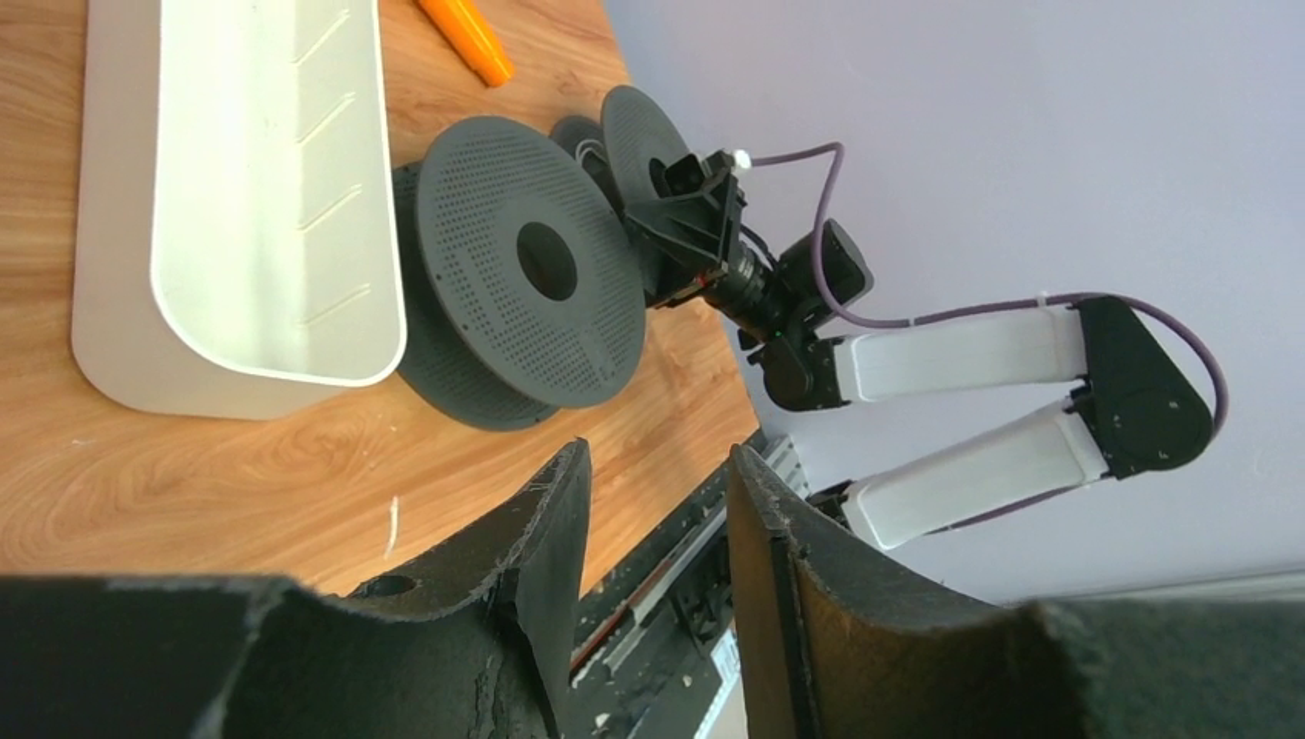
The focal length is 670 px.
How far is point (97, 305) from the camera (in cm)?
24.8
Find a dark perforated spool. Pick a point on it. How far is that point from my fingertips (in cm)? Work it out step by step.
Where the fingertips would meet: at (658, 453), depth ≈ 14.9 cm
Dark perforated spool: at (500, 183), depth ≈ 42.3 cm
Forward = object depth − fingertip depth = 42.3 − 14.9 = 27.4 cm
Right of the fingertips ≈ -10.3 cm
Down from the fingertips ≈ -13.9 cm
Straight-line distance = √(forward² + right² + down²) = √(27.4² + (-10.3)² + (-13.9)²) = 32.4 cm
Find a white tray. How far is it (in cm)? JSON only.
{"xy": [237, 296], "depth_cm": 32.4}
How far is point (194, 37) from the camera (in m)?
0.344
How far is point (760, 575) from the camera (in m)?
0.094
